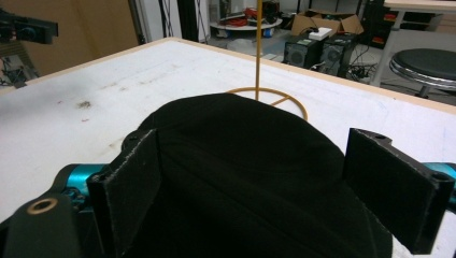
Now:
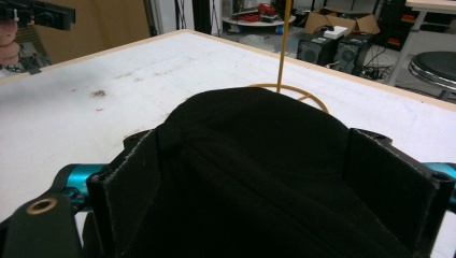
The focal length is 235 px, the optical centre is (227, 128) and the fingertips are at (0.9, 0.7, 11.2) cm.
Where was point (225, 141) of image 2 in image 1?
[193, 144]
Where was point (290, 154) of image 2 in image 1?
[259, 153]
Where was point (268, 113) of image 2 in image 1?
[236, 116]
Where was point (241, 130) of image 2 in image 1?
[210, 134]
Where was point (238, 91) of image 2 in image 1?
[208, 98]
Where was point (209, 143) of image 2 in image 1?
[176, 147]
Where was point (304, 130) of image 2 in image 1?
[272, 131]
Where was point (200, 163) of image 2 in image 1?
[168, 165]
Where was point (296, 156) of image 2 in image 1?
[264, 155]
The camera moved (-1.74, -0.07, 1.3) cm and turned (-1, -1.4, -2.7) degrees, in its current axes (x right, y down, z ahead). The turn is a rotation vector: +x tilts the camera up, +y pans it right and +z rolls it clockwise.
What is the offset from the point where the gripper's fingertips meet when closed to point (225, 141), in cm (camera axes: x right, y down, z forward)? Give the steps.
In image 1: (193, 144)
Lens distortion: small
With the camera's turn undone = (193, 144) rotated by (1, 1.4, 2.7) degrees = (198, 138)
Shift in x = 198 - 225 = -27 px
Pixels from centre = 198 - 227 = -29 px
Depth = (focal length * move right - pixels from centre * move ahead) / shift = (235 * (-1.74) - (-29) * 1.3) / (-27) = (-408.9 - (-37.7)) / (-27) = -371.2 / (-27) = 13.7 cm
Right of the camera = (x - centre x) * depth / focal length = (225 - 227) * 13.7 / 235 = -0.1 cm
Down from the camera = (y - centre y) * depth / focal length = (141 - 128) * 13.7 / 235 = 0.8 cm
Offset = (right, down, depth) - fingertips = (-0.1, 0.8, 13.7) - (0.9, 0.7, 11.2) = (-1.0, 0.1, 2.5) cm
If I closed now, would that point be between the fingertips? no
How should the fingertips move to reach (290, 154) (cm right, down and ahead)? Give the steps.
In image 1: (259, 153)
Lens distortion: small
With the camera's turn undone = (259, 153) rotated by (1, 1.4, 2.7) degrees = (264, 151)
Shift in x = 264 - 290 = -26 px
Pixels from centre = 264 - 227 = 37 px
Depth = (focal length * move right - pixels from centre * move ahead) / shift = (235 * (-1.74) - 37 * 1.3) / (-26) = (-408.9 - 48.1) / (-26) = -457 / (-26) = 17.6 cm
Right of the camera = (x - centre x) * depth / focal length = (290 - 227) * 17.6 / 235 = 4.7 cm
Down from the camera = (y - centre y) * depth / focal length = (154 - 128) * 17.6 / 235 = 1.9 cm
Offset = (right, down, depth) - fingertips = (4.7, 1.9, 17.6) - (0.9, 0.7, 11.2) = (3.8, 1.2, 6.4) cm
If I closed now, would that point be between the fingertips? no
